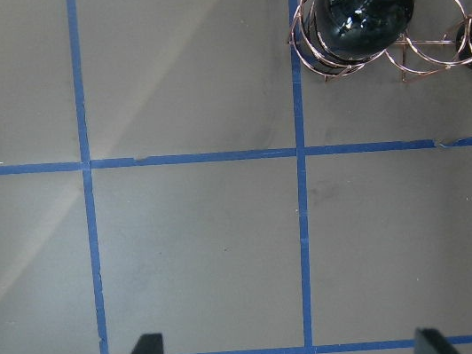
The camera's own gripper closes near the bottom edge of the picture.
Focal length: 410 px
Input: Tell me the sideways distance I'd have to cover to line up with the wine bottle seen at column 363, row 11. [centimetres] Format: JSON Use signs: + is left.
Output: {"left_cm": -6.1}
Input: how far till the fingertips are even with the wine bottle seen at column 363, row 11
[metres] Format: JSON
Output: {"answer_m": 0.135}
